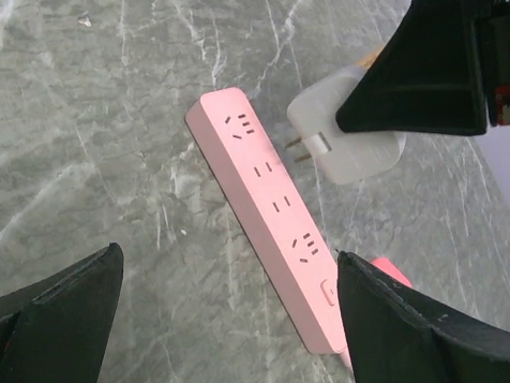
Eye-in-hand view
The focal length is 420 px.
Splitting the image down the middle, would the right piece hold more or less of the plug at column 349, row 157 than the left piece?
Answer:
more
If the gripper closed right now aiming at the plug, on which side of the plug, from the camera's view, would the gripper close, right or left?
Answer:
left
